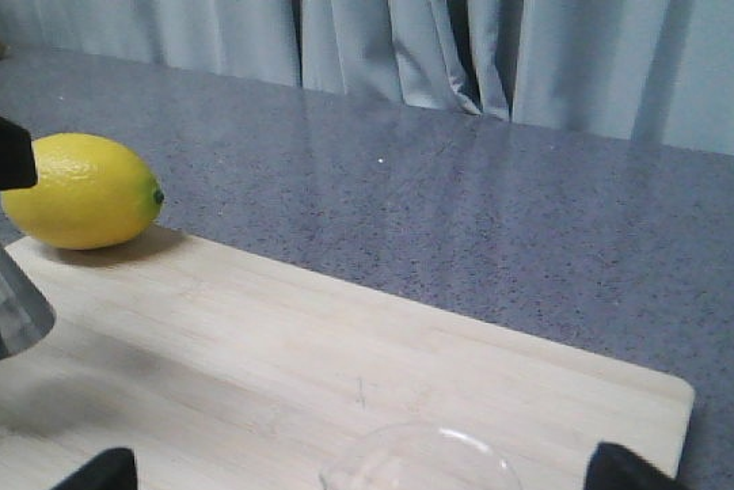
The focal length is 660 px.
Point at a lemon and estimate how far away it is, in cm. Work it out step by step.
Pixel: (97, 196)
Edges: (58, 246), (111, 140)
Span in pixels = √((111 - 58)² + (246 - 140)²) = 119 px
Actual span ≈ 6.5 cm
Depth = focal length × actual span / span in pixels = 660 × 6.5 / 119 = 36.1 cm
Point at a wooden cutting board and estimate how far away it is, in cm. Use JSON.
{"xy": [235, 365], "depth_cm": 30.4}
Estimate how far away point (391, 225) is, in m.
0.451
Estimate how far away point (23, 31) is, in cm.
85.9
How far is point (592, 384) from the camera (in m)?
0.289
